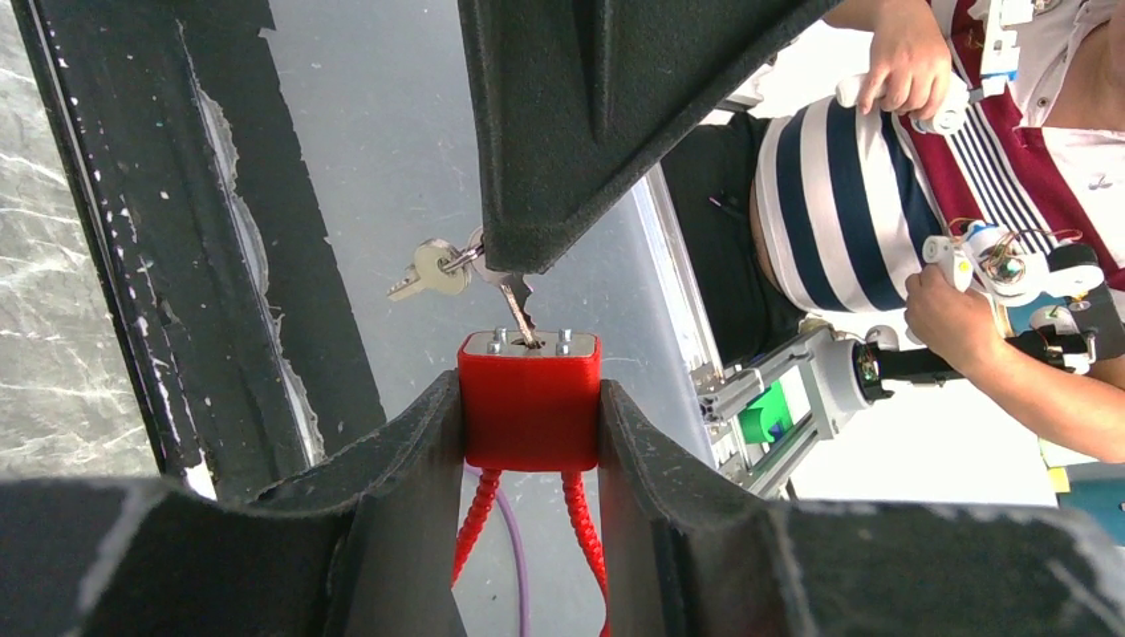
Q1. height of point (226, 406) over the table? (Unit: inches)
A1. 0 inches

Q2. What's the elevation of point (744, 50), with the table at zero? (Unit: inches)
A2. 13 inches

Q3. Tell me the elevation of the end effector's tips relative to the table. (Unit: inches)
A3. 10 inches

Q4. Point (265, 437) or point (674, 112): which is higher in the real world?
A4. point (674, 112)

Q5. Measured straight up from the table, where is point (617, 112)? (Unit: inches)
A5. 12 inches

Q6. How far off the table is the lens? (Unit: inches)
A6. 14 inches

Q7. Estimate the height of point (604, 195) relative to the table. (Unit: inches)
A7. 12 inches

